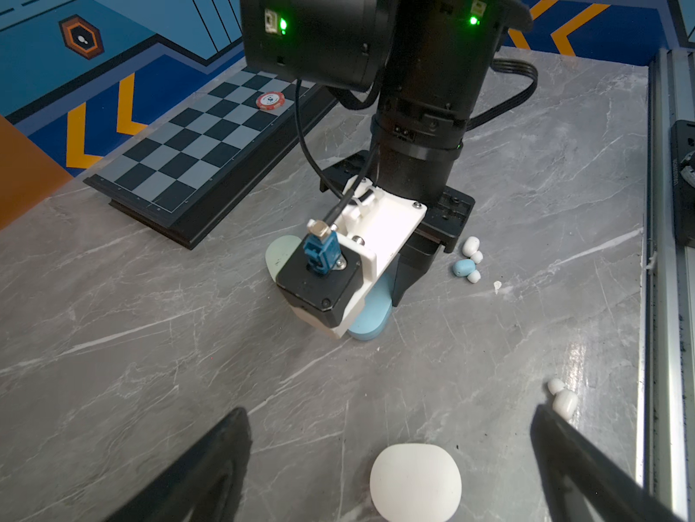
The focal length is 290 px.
Input: Would turning the camera left swing it away from or toward the chessboard at [182, 176]?
Output: toward
Input: Hit the chessboard at [182, 176] from its right side, as seen in the image: would it move toward the picture's middle?
Output: no
